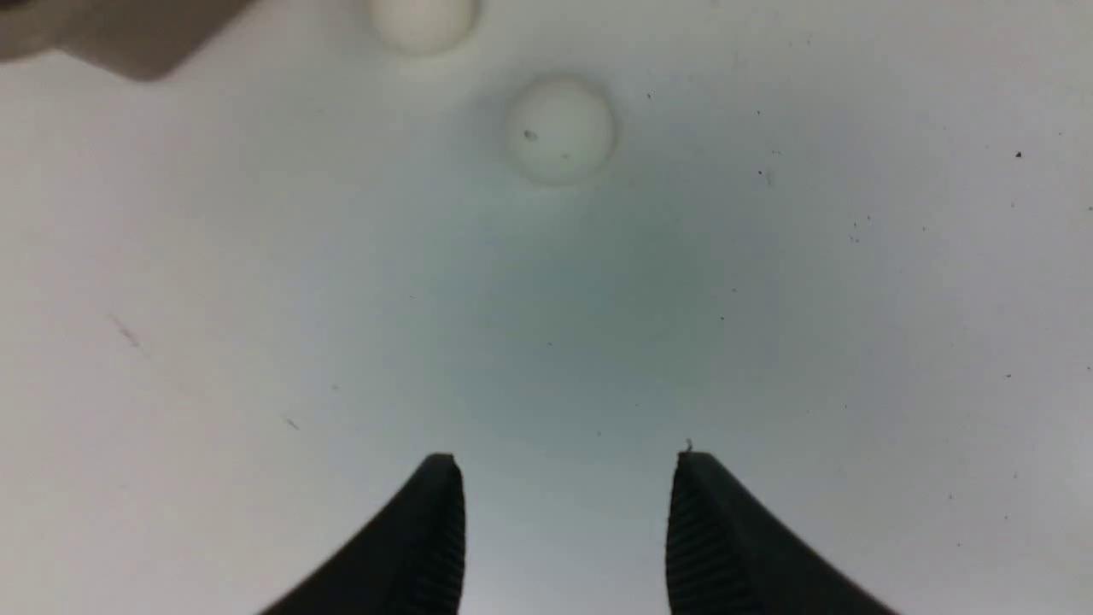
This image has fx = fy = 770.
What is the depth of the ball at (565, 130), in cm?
27.3
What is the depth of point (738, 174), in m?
0.299
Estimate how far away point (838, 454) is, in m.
0.277
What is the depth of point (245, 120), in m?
0.300
